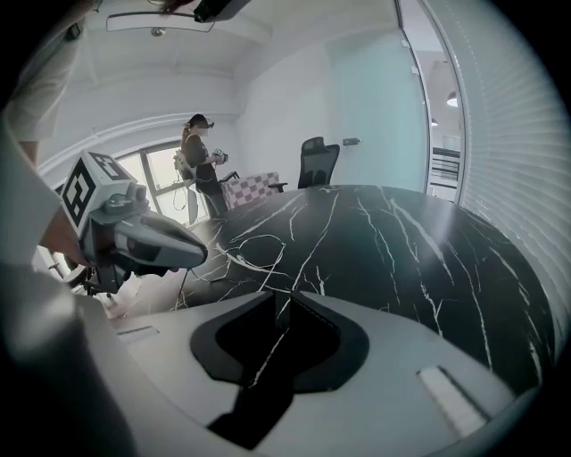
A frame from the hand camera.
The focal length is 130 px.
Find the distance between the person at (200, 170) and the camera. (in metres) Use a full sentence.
The distance from the camera to the person at (200, 170) comes out to 1.27 metres.
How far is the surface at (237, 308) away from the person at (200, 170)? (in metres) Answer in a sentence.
A straight line from the surface at (237, 308) to the person at (200, 170) would be 1.64 metres long.
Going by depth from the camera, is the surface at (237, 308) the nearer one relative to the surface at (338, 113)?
yep
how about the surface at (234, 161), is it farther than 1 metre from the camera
yep
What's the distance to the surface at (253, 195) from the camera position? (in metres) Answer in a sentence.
Judging by eye, the surface at (253, 195) is 1.45 metres from the camera.
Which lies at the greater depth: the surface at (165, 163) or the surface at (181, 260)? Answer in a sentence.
Between the surface at (165, 163) and the surface at (181, 260), the one lying at greater depth is the surface at (165, 163).
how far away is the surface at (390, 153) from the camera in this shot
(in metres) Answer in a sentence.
Judging by eye, the surface at (390, 153) is 1.09 metres from the camera.
